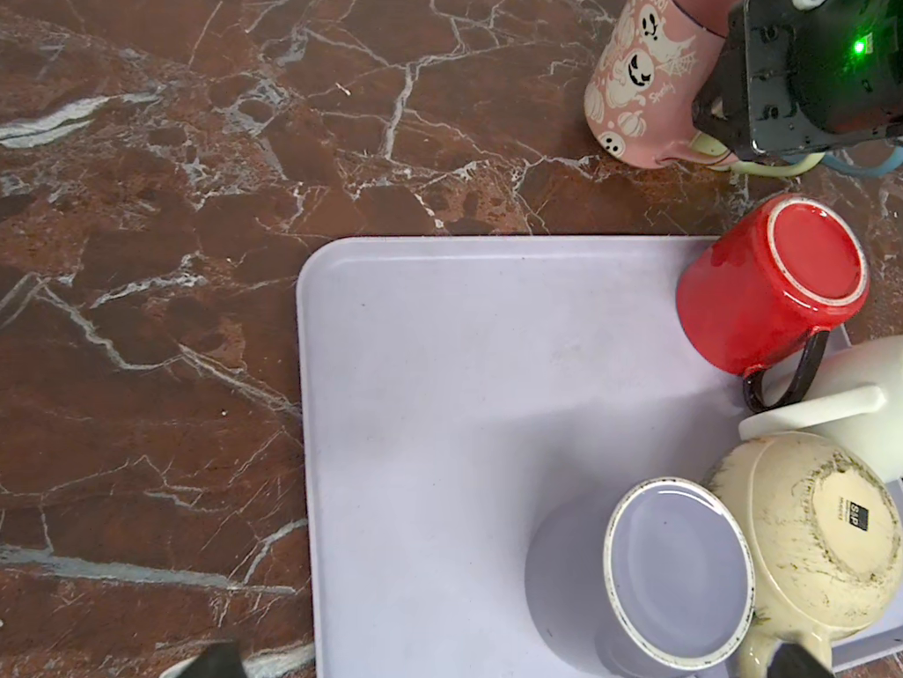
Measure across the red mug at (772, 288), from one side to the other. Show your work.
Physical size ≈ 8.6 cm
Edge pixels: (724, 234), (825, 346)
Size in pixels = √((825 − 724)² + (346 − 234)²) = 151 px
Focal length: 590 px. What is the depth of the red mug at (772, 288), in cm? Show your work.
Distance = focal length × physical size ÷ size in pixels = 590 × 8.6 ÷ 151 = 33.6 cm
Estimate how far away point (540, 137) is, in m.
0.44
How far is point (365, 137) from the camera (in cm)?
39.6
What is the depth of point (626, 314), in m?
0.40
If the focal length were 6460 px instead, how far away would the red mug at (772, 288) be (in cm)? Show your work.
Distance = focal length × physical size ÷ size in pixels = 6460 × 8.6 ÷ 151 = 367.9 cm
